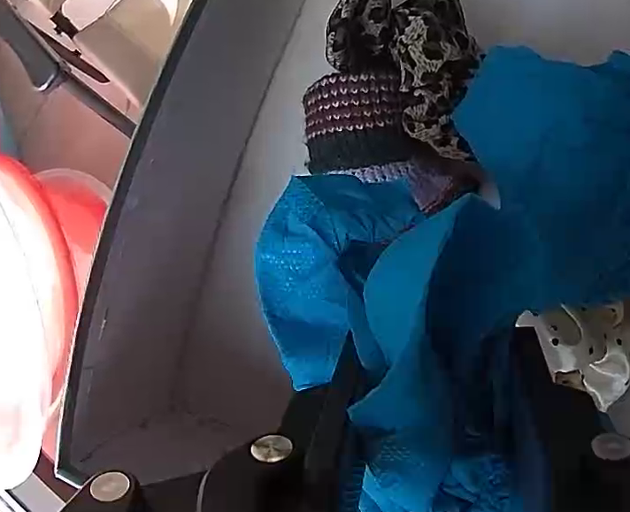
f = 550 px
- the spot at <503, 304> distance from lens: 9.7 cm
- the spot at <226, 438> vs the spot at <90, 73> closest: The spot at <226, 438>
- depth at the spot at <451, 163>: 18.9 cm
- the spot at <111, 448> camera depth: 17.8 cm
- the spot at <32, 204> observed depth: 51.0 cm
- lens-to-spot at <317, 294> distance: 12.4 cm
